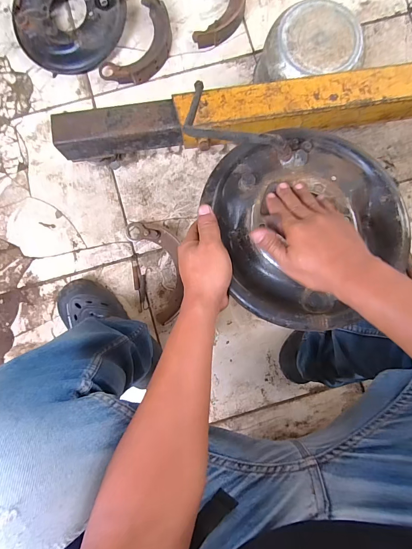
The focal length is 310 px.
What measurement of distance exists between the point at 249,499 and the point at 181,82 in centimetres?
81.6

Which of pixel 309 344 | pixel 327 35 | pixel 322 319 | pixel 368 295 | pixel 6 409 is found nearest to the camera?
pixel 6 409

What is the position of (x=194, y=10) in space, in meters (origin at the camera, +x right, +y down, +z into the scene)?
(-0.025, -0.628, 0.757)

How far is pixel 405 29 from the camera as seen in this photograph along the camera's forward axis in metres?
0.745

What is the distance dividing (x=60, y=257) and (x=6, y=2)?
2.069ft

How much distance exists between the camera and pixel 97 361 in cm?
42.1

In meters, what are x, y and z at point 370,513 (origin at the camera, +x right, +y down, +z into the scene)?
(0.163, 0.236, 0.293)

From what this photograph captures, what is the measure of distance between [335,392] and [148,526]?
1.826 feet

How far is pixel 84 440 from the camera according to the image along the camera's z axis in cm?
26.4

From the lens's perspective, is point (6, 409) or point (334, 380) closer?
point (6, 409)

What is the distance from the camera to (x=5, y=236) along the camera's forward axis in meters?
0.729

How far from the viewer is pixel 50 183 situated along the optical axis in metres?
0.732

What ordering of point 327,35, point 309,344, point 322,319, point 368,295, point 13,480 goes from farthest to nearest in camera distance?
point 327,35
point 309,344
point 322,319
point 368,295
point 13,480

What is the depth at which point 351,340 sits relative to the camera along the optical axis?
0.488 meters

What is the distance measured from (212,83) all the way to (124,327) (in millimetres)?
603

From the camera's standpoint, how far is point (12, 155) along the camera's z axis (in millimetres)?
747

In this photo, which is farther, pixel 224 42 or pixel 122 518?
pixel 224 42

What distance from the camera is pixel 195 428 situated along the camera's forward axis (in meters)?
0.276

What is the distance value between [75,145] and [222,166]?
330mm

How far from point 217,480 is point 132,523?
11.8 centimetres

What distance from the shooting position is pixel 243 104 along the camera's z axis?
1.854 ft

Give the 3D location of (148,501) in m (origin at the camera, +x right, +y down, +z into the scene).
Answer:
(-0.043, 0.173, 0.230)

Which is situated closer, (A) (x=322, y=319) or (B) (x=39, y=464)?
(B) (x=39, y=464)
